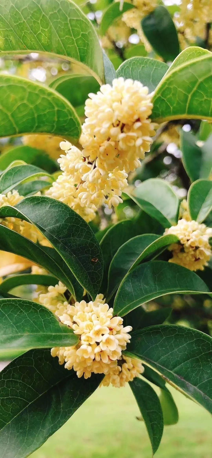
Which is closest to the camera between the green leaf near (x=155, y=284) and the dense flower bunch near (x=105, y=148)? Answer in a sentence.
Of the green leaf near (x=155, y=284) and the dense flower bunch near (x=105, y=148), the camera is closer to the dense flower bunch.
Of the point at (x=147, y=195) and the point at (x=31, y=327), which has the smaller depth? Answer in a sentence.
Of the point at (x=147, y=195) and the point at (x=31, y=327), the one in front from the camera's view is the point at (x=31, y=327).
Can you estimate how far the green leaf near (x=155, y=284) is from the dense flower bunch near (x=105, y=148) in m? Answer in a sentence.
Measured in 3D, the distance from the dense flower bunch near (x=105, y=148) to the green leaf near (x=155, y=284) is 0.10 meters.
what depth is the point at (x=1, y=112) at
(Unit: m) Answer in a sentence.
The photo places the point at (x=1, y=112) at a depth of 0.23 meters.
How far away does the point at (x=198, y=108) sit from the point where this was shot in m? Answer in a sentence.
As far as I can tell, the point at (x=198, y=108) is 0.23 meters from the camera.
